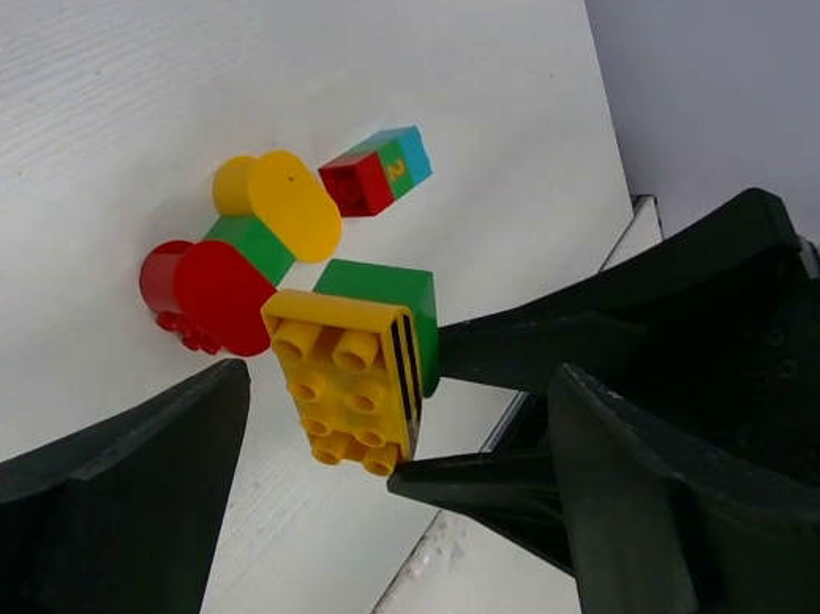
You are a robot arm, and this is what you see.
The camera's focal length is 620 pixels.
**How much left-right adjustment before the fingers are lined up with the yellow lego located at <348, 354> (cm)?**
1.1 centimetres to the left

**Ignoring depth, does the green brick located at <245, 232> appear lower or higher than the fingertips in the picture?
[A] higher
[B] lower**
[A]

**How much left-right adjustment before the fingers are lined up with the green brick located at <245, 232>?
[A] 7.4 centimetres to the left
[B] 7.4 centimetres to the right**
[A]

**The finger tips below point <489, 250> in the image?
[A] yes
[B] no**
[A]

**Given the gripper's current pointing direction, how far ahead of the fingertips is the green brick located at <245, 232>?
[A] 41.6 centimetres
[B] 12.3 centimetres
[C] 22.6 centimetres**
[B]

